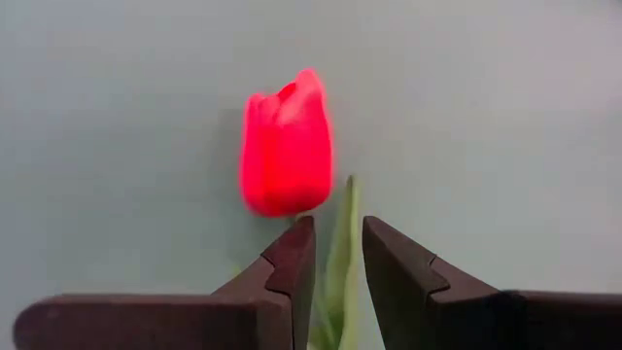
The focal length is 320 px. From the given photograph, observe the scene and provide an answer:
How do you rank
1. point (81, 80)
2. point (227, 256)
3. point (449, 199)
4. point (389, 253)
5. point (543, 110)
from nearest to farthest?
point (389, 253) → point (81, 80) → point (227, 256) → point (449, 199) → point (543, 110)

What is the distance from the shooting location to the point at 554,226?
0.20 meters

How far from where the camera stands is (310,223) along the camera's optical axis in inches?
3.80

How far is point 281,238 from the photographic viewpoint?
0.09 m

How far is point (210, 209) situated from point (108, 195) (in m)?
0.03

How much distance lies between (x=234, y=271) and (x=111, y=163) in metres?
0.06

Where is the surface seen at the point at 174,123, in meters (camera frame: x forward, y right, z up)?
(0.111, -0.049, 0.019)

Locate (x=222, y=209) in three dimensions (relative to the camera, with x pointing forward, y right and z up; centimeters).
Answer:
(12.0, -3.5, -1.2)

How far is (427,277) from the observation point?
6.5 centimetres

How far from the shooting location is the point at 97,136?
103 mm

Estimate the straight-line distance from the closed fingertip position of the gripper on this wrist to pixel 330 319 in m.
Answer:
0.04

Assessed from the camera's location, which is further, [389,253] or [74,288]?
[74,288]

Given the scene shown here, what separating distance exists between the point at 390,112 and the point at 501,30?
3.24 inches

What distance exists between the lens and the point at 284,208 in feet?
0.33

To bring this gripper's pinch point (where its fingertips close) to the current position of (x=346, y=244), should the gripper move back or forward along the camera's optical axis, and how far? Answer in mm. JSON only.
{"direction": "forward", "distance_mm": 20}

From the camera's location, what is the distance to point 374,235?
0.09 meters

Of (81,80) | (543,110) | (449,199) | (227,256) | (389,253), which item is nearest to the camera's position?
(389,253)

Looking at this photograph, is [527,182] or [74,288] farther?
[527,182]

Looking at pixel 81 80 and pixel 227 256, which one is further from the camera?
pixel 227 256

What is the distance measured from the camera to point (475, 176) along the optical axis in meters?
0.17

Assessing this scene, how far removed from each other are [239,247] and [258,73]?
0.223ft

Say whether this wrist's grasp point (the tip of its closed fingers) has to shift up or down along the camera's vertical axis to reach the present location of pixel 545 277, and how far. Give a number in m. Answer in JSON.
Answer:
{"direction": "down", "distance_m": 0.045}

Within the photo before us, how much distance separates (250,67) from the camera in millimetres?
119

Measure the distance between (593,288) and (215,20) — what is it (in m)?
0.29

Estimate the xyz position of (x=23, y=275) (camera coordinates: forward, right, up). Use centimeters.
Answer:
(9.9, -9.2, -3.1)

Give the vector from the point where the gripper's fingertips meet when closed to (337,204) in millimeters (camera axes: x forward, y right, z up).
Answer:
(24, 0, 8)

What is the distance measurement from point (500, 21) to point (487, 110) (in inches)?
1.82
